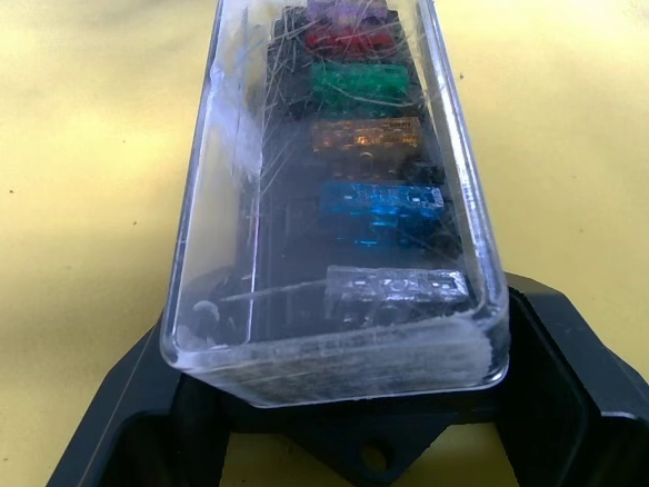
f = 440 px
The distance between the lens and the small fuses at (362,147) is 9 cm.
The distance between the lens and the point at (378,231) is 8 cm.
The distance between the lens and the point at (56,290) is 10 cm.
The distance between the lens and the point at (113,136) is 13 cm.
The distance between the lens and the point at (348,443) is 7 cm.
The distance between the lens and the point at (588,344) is 6 cm.
